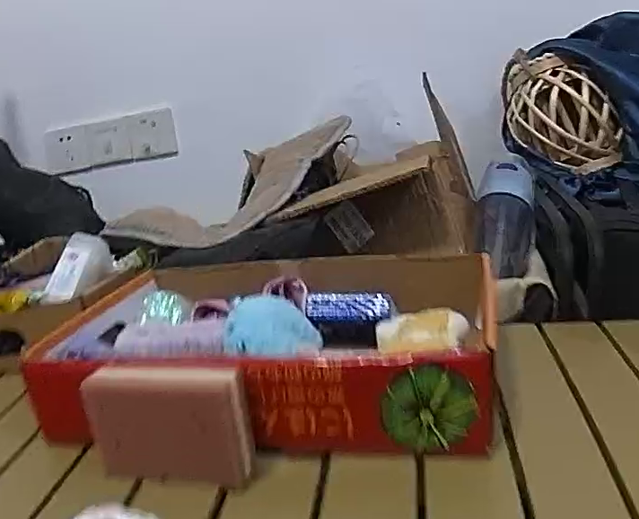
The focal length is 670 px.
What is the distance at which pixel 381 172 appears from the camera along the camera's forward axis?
733mm

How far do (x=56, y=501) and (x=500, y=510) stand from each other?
0.27 m

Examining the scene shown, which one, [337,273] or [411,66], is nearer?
[337,273]

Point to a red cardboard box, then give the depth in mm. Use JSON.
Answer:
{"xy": [329, 407], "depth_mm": 386}

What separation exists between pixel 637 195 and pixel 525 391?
545mm

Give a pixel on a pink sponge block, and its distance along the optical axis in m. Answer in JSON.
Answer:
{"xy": [172, 420], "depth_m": 0.371}

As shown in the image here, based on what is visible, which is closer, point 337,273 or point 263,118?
point 337,273

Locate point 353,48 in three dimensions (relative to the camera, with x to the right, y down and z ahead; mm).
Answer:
(62, -358, 1089)

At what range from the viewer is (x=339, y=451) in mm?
395

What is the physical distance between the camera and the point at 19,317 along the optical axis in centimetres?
59.4

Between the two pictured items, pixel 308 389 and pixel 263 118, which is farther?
pixel 263 118

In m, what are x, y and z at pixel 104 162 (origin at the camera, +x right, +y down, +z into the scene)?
(-0.383, -0.188, 1.172)

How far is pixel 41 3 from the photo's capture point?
110.9cm

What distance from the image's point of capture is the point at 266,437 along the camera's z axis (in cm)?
40.1

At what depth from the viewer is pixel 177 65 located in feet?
3.69

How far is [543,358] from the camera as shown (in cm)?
50.8

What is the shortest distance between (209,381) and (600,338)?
0.35m

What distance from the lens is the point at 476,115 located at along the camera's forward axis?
1091mm

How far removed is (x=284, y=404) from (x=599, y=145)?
72.0 cm
